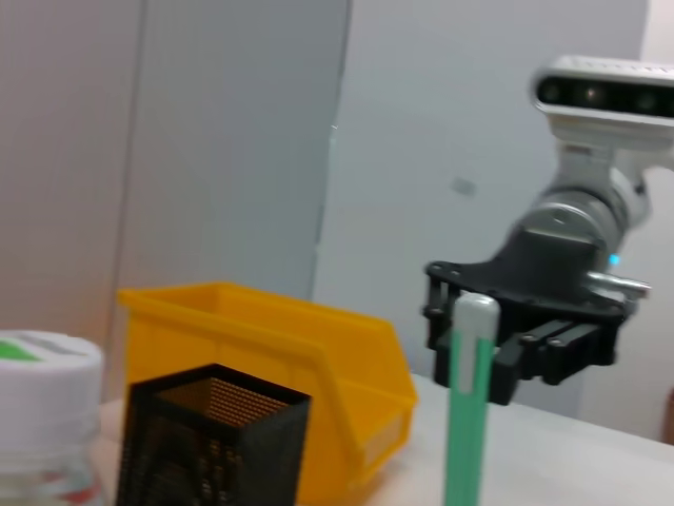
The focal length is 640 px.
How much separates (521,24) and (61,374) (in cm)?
89.2

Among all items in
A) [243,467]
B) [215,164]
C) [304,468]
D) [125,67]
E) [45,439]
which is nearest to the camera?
[45,439]

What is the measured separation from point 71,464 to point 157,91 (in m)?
0.507

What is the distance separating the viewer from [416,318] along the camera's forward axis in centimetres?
95.4

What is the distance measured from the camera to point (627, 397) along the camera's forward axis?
261.3 cm

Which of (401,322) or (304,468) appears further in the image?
(401,322)

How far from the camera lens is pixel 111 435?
538mm

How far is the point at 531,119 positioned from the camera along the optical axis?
898 mm

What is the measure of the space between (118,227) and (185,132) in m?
0.124

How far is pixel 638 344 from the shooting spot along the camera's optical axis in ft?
8.487

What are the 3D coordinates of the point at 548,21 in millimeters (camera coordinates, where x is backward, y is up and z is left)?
(-885, 320, -298)

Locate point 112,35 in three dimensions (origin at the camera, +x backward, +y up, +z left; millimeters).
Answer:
(-537, 183, 181)

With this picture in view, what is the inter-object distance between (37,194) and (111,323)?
14.8 cm

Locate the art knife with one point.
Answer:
(468,412)

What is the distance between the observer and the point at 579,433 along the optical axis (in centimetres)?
73.5

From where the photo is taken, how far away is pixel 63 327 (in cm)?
54.6

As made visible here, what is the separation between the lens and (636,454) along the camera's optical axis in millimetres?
695
